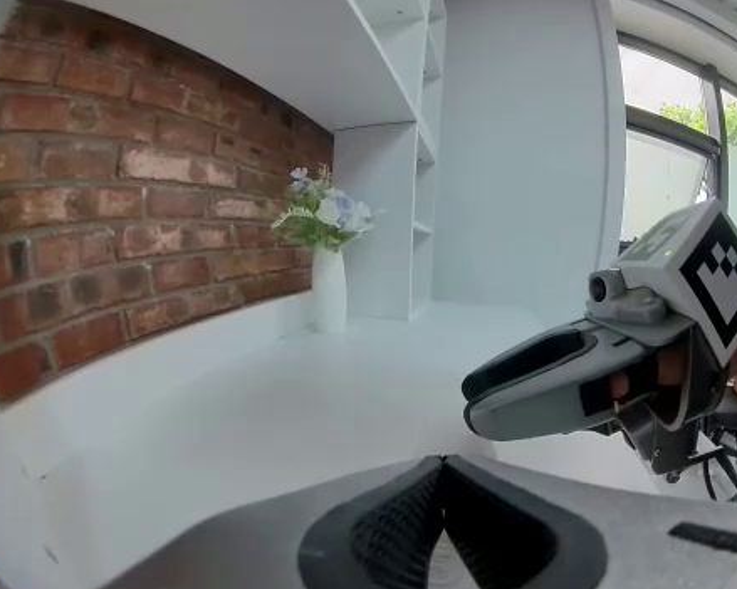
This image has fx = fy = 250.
<question>Along the viewing direction, how far away is point <445, 230>?
A. 75 in
B. 44 in</question>
<answer>B</answer>
<question>Along the viewing direction, how far away is point <432, 366>?
A. 8 in
B. 16 in</question>
<answer>B</answer>
<question>Along the viewing direction, how far away is point <581, 329>?
A. 3 in
B. 2 in
C. 5 in</question>
<answer>C</answer>
<question>Along the viewing direction, how far away is point <551, 316>?
A. 56 in
B. 39 in</question>
<answer>B</answer>
<question>Along the viewing direction, how far away is point <596, 460>?
A. 6 in
B. 9 in
C. 13 in
D. 4 in</question>
<answer>A</answer>
